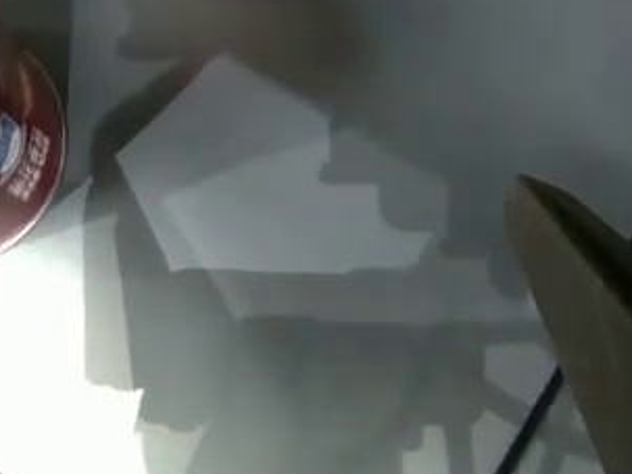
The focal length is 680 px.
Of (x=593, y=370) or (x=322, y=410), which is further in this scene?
(x=322, y=410)

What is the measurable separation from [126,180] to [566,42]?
0.445ft

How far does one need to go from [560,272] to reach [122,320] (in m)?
0.12

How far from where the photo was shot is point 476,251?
0.20 metres

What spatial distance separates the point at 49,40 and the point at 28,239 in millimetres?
60

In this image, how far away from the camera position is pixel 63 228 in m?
0.18

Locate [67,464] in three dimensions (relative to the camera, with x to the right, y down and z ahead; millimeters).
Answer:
(-66, 60, 176)

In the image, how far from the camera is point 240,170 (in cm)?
19.5

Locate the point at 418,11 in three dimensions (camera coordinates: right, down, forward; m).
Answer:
(0.030, -0.068, 0.210)

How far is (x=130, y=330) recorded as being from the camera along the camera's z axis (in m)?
0.18

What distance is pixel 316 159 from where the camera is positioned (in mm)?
199

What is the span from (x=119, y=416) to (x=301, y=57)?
0.376 ft

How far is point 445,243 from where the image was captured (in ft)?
0.66

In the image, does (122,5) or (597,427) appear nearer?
(597,427)

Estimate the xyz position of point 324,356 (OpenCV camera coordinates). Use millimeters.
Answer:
(1, 32, 190)

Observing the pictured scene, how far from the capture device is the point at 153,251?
18.8cm

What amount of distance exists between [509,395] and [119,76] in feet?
0.46

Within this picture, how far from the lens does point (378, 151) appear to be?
0.20 m

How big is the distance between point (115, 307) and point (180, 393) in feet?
0.10

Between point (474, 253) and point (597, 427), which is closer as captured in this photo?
point (597, 427)

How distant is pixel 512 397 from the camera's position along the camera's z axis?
7.69 inches
